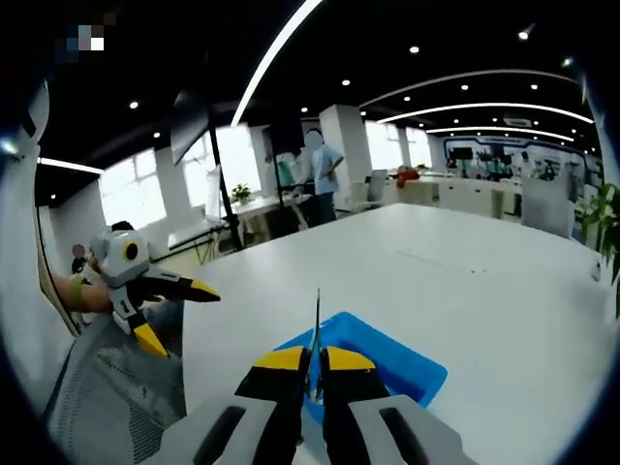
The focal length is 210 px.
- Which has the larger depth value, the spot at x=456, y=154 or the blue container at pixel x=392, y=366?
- The spot at x=456, y=154
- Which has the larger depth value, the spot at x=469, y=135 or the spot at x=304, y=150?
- The spot at x=469, y=135
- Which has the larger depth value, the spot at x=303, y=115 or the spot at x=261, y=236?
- The spot at x=303, y=115
